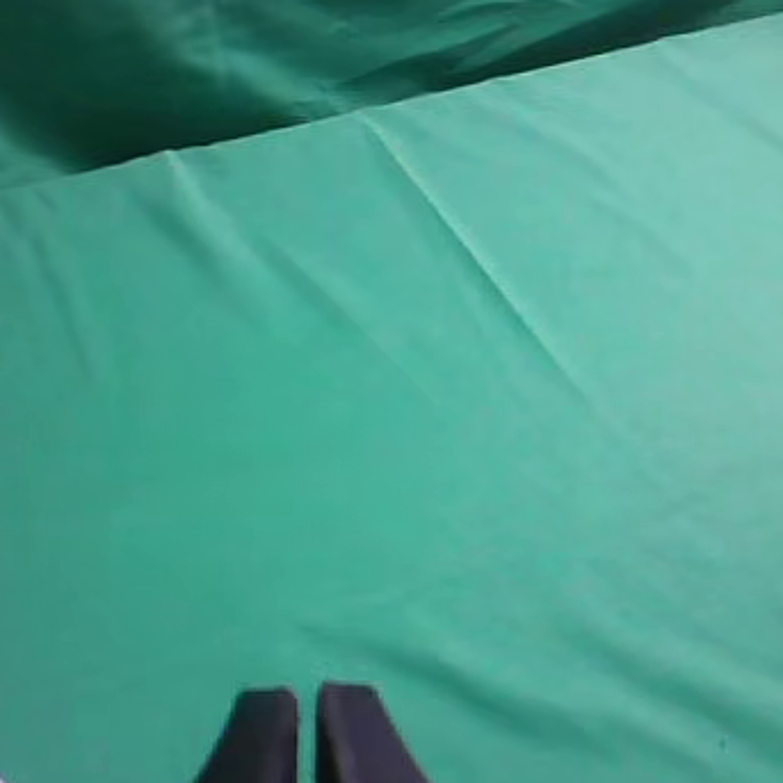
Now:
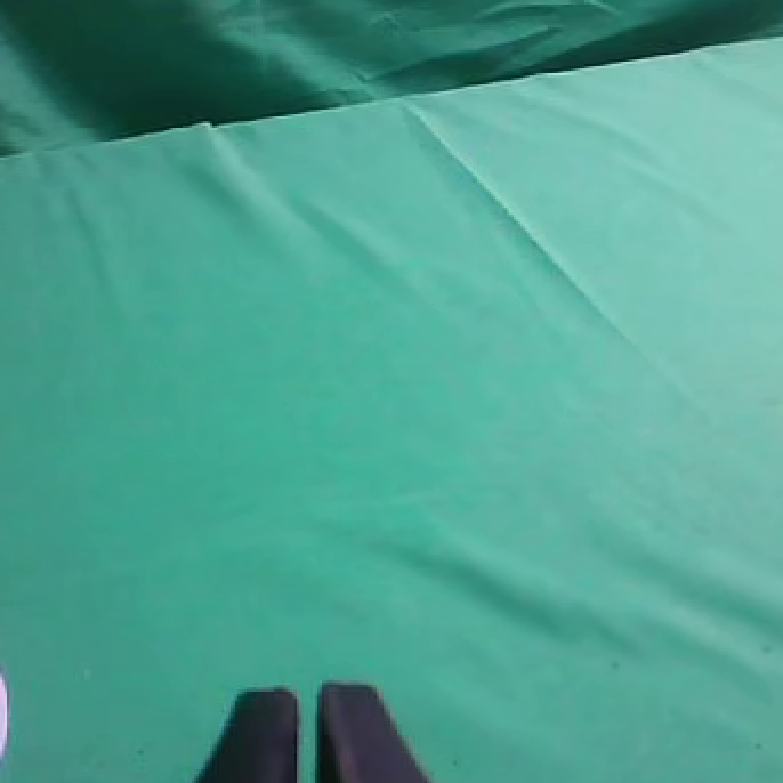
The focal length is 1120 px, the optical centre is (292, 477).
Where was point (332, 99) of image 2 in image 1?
[294, 113]
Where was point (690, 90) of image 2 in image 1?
[647, 92]
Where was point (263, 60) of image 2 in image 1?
[219, 78]
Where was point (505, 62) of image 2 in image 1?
[465, 61]
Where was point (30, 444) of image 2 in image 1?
[22, 545]
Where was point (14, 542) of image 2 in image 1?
[17, 658]
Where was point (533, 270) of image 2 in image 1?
[497, 320]
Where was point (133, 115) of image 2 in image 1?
[93, 140]
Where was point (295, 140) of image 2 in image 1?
[256, 168]
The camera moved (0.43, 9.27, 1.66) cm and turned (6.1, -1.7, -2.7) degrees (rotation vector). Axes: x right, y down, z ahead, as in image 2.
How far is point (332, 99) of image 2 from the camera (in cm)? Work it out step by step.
Match in image 1: (294, 113)
Lens distortion: small
Corrected for the turn = (294, 113) rotated by (-6.1, 1.7, 2.7) degrees = (341, 242)
Disparity in y = 242 - 99 = 143 px
Pixels from centre = 242 - 477 = -235 px
Depth = (focal length · move down - pixels from centre · move ahead) / disparity = (1120 · 9.27 - (-235) · 1.66) / 143 = (10382.4 - (-390.1)) / 143 = 10772.5 / 143 = 75.3 cm
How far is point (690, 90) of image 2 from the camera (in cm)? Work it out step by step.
Match in image 1: (647, 92)
Lens distortion: small
Corrected for the turn = (647, 92) rotated by (-6.1, 1.7, 2.7) degrees = (688, 235)
Disparity in y = 235 - 90 = 145 px
Pixels from centre = 235 - 477 = -242 px
Depth = (focal length · move down - pixels from centre · move ahead) / disparity = (1120 · 9.27 - (-242) · 1.66) / 145 = (10382.4 - (-401.72)) / 145 = 10784.12 / 145 = 74.4 cm
